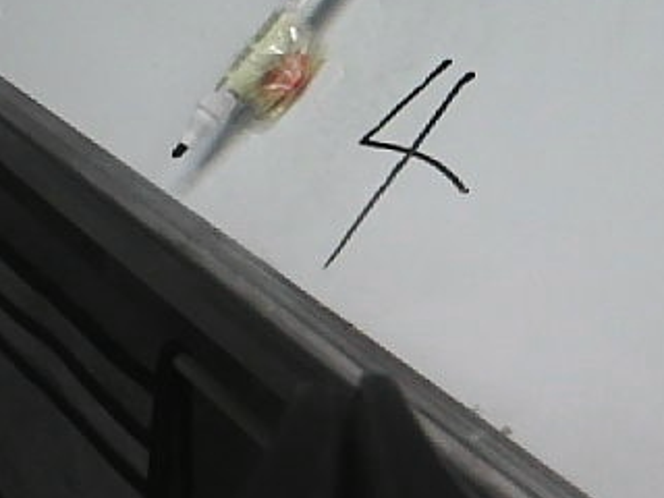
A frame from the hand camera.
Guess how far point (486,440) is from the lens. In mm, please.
338
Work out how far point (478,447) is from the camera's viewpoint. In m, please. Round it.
0.34
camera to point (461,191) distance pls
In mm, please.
395
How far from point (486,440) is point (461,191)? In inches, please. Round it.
4
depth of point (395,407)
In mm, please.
105
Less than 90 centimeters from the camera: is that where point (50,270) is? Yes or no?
yes
